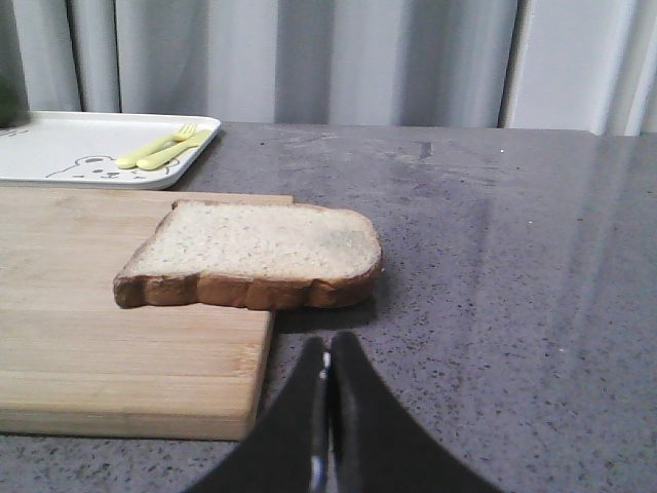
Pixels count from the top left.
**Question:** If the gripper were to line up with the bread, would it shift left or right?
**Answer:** left

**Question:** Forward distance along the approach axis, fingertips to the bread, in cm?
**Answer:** 16.0

